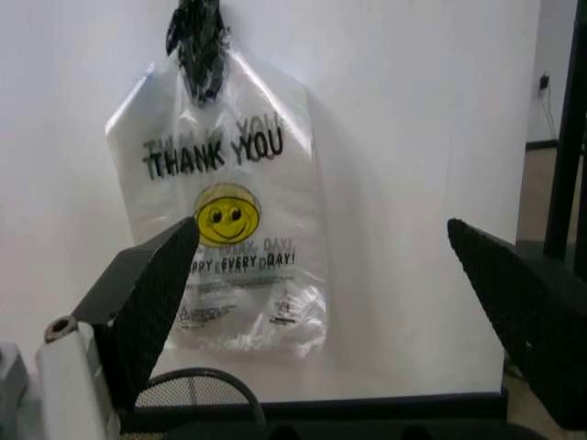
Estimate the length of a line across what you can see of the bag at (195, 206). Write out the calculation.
True size ≈ 32.3 cm
Edges: (129, 219), (318, 183)
Apparent size = √((318 − 129)² + (219 − 183)²) = 192 px
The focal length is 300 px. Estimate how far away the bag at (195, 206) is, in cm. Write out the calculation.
Depth = focal length × true size / apparent size = 300 × 32.3 / 192 = 50.5 cm
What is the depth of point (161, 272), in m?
0.09
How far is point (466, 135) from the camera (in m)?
0.47
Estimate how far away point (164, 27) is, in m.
0.46
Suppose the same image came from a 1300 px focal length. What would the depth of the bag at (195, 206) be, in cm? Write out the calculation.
Depth = focal length × true size / apparent size = 1300 × 32.3 / 192 = 218.7 cm
